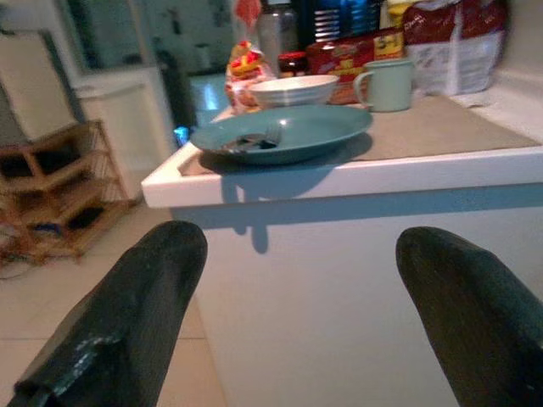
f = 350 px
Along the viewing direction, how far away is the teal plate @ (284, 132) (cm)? 46.9 cm from the camera.
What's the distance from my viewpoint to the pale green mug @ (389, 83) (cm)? Its depth is about 52.4 cm.
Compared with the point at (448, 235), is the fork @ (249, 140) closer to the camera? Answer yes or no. No.
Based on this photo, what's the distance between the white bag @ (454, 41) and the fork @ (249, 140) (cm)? It comes to 40.4 cm.
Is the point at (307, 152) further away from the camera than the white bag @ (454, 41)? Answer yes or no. No.
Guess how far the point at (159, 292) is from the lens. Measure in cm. Depth: 7.1 cm.
